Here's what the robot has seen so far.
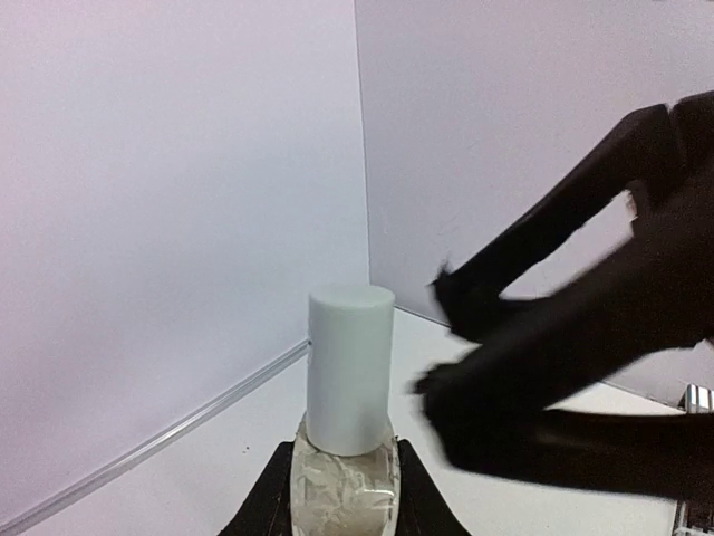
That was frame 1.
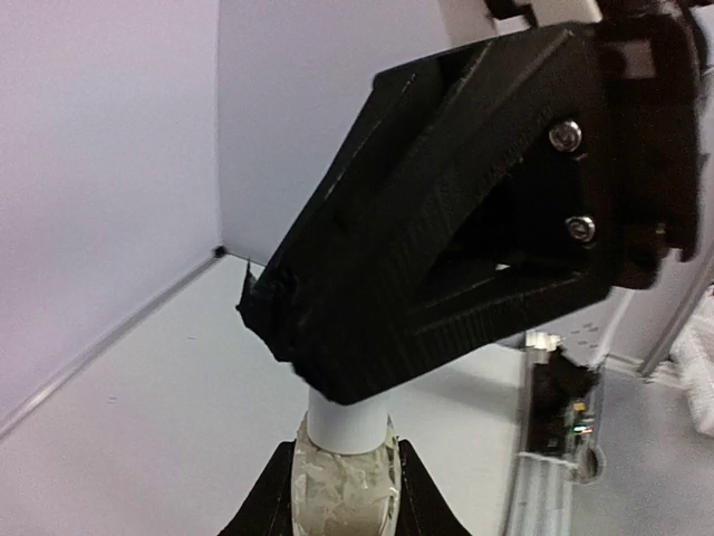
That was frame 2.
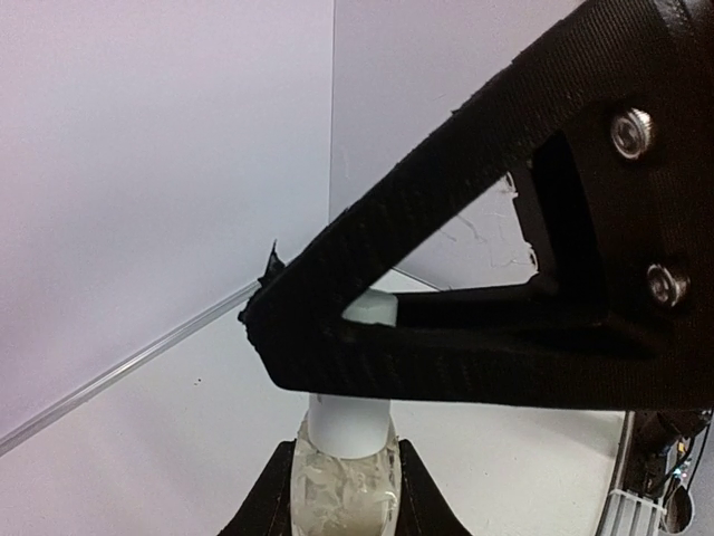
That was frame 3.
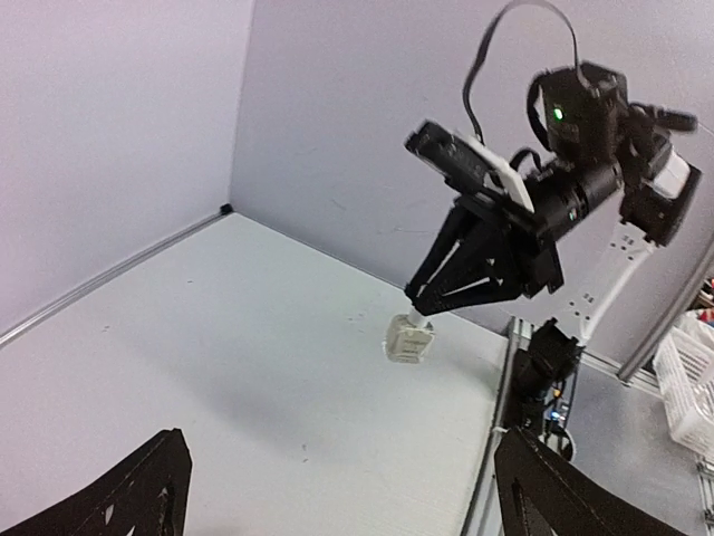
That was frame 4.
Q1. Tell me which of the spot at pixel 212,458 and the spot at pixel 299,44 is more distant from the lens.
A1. spot at pixel 299,44

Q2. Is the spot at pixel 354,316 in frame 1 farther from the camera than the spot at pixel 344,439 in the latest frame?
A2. No.

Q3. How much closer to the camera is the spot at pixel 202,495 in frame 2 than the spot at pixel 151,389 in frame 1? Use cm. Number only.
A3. 12.6

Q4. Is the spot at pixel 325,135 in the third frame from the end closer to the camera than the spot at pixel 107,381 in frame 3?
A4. No.

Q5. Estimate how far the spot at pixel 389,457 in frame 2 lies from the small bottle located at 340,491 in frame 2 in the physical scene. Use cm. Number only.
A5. 1.4

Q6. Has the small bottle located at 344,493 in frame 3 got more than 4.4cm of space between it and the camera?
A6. Yes.

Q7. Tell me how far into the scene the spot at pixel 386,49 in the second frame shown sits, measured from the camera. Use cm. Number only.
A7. 58.1

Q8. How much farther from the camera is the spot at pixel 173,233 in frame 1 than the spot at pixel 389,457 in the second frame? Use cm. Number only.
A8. 43.8

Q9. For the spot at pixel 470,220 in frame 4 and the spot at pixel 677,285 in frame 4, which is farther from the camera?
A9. spot at pixel 677,285 in frame 4

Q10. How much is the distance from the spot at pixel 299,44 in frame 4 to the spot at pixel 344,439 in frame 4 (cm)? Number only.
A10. 73.2

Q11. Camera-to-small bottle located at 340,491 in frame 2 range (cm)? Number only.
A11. 6.5

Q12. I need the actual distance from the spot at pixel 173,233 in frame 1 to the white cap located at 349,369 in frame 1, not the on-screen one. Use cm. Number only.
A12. 51.4

